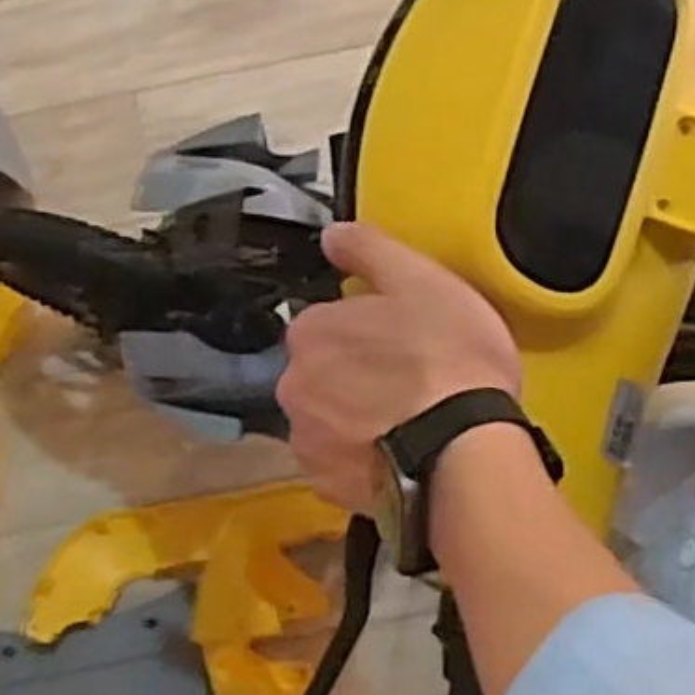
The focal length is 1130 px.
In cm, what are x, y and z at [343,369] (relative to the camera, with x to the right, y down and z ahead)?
(-0.2, 0.9, 44.6)

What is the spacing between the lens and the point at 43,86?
161.6 cm

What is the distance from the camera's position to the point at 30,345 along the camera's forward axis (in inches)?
58.27

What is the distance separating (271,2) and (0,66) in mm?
405

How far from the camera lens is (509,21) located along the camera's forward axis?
0.465 m

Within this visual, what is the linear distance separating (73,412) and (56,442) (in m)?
0.047

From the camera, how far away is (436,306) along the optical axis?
43.8cm

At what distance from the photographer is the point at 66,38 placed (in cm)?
162.4

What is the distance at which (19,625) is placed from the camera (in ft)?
4.516

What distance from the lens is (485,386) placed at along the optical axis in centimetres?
42.7

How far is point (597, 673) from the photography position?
297mm

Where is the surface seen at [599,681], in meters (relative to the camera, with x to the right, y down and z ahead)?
(0.065, 0.087, 0.296)

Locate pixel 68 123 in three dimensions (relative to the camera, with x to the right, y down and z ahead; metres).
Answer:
(-0.407, -0.324, 1.622)

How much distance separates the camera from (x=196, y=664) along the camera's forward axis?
4.480 feet
